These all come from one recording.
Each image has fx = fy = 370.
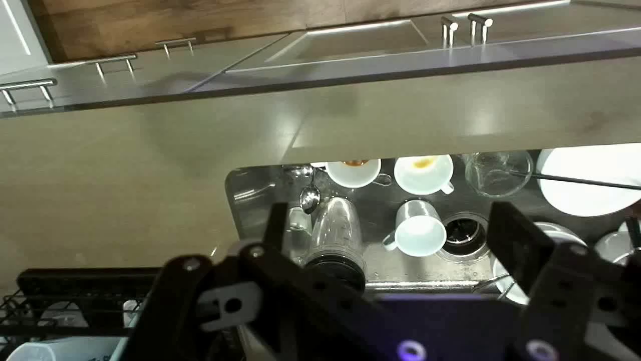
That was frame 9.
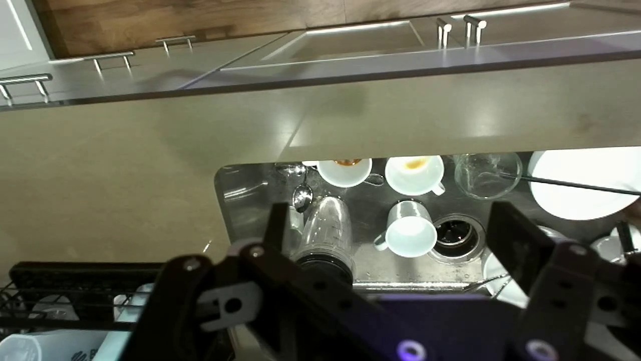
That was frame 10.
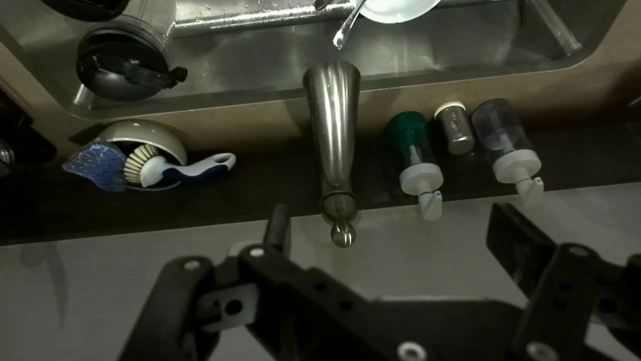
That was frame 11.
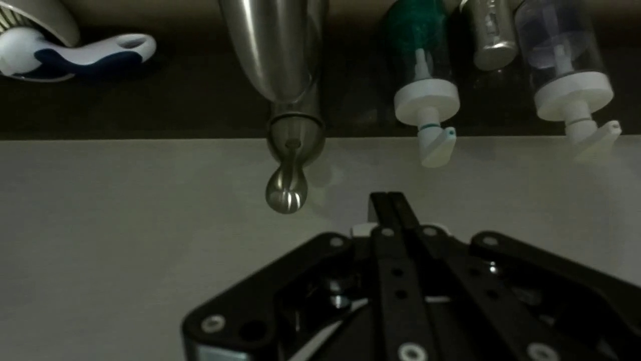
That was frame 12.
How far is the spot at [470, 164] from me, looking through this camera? 41.4 centimetres
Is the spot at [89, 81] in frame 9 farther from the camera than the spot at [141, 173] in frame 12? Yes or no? yes
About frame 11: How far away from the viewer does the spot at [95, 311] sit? 54.2 centimetres
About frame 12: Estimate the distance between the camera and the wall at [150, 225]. 40.6 centimetres
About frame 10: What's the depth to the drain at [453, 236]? 74.3 centimetres
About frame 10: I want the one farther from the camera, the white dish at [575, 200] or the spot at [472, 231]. the spot at [472, 231]
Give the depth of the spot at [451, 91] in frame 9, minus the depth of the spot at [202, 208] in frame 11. -20.1 centimetres
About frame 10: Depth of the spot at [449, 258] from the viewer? 73.7 centimetres
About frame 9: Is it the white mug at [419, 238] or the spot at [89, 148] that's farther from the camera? the white mug at [419, 238]
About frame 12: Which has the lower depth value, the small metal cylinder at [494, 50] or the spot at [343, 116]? the small metal cylinder at [494, 50]
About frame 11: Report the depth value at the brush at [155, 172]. 54.1 centimetres
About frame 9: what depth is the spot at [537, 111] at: 39.9 centimetres
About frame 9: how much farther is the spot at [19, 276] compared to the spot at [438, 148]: 18.7 centimetres
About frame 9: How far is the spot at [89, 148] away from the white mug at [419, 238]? 53.7 centimetres
